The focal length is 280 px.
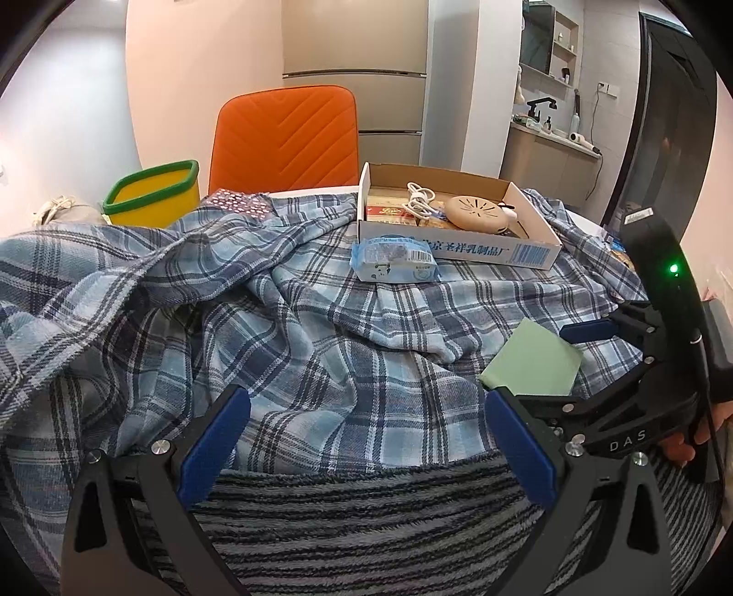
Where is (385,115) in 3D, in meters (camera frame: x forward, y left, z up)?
(0.861, -0.075, 0.697)

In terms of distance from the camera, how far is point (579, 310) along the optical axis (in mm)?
244

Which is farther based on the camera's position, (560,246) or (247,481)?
(560,246)

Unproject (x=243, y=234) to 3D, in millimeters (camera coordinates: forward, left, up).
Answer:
(263, 125, 73)

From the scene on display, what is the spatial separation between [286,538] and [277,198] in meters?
0.427

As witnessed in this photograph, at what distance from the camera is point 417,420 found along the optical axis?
16.6 centimetres

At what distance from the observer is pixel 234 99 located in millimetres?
483

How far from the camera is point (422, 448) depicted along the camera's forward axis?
0.154m

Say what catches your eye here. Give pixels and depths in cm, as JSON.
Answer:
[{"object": "kitchen counter", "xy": [549, 151], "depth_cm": 107.9}]

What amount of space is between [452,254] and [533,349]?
133mm

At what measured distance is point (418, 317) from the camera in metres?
0.226

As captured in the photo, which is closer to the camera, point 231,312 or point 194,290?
point 194,290

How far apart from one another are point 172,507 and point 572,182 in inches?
77.03

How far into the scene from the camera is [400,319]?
0.226 metres

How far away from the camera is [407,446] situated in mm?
155

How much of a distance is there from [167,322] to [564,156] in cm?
178.5

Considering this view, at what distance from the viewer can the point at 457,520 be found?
9.1 centimetres

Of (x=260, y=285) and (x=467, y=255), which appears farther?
(x=467, y=255)
